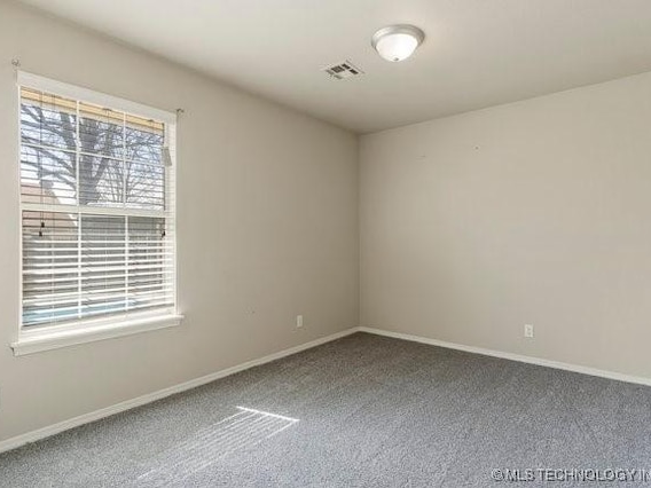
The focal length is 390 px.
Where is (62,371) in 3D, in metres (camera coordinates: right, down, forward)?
(-1.61, 0.78, 2.41)

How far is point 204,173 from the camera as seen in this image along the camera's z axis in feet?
10.4

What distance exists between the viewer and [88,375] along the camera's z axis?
252 cm

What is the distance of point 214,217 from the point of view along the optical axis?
3247 mm

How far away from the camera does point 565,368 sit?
341 cm

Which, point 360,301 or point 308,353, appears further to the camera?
point 360,301

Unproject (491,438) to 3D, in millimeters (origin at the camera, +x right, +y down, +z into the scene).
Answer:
(975, 1142, 2257)

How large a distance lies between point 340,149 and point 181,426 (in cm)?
333

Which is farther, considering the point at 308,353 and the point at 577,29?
the point at 308,353

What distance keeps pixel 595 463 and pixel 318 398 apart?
170 cm

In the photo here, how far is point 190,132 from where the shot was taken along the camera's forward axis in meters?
3.06

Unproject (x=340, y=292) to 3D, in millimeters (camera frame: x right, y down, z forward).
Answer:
(189, 585, 4649)

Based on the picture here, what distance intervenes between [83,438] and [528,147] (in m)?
4.12

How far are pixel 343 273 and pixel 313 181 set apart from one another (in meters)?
1.18

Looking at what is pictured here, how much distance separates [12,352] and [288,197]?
246 centimetres

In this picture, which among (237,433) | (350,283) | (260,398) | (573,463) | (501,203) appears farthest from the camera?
(350,283)

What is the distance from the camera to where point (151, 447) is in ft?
7.22

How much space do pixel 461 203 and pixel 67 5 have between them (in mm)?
3552

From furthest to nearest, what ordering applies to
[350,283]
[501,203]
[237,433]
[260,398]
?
[350,283] → [501,203] → [260,398] → [237,433]

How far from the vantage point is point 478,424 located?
7.97 ft

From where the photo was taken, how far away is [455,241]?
13.5 ft

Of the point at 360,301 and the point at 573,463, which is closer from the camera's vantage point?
the point at 573,463

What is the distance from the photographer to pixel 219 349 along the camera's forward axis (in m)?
3.30
